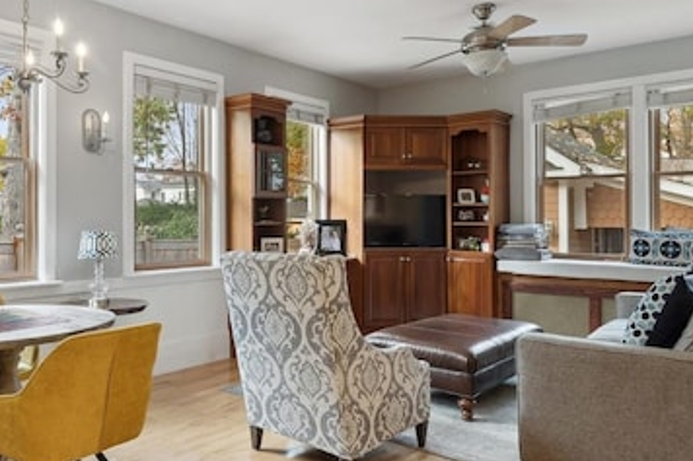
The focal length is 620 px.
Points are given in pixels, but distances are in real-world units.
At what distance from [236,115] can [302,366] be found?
2907mm

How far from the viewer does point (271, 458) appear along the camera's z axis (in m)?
3.08

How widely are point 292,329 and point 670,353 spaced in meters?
1.51

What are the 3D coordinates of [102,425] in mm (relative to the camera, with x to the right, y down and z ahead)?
(-821, 652, 2008)

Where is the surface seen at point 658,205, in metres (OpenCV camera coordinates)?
(2.63, -0.23, 5.75)

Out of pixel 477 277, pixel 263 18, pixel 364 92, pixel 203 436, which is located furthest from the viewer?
pixel 364 92

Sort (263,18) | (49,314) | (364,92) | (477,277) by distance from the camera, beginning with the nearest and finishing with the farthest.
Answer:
1. (49,314)
2. (263,18)
3. (477,277)
4. (364,92)

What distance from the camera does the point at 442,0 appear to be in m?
4.43

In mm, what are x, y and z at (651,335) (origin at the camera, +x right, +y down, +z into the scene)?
(1245, 433, 2802)

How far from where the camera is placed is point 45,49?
3.82m

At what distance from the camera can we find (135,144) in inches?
179

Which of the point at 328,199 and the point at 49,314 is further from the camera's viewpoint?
the point at 328,199

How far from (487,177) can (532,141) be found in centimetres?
57

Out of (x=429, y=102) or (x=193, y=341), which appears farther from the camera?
(x=429, y=102)

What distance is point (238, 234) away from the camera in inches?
202

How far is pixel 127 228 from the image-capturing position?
436 centimetres

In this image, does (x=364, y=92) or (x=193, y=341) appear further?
(x=364, y=92)

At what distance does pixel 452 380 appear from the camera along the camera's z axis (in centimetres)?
371

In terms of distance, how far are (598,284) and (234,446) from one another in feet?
11.4

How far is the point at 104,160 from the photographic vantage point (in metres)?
4.19

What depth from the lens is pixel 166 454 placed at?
3056mm

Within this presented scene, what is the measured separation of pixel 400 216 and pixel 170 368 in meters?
2.82

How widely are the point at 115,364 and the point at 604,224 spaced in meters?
5.10
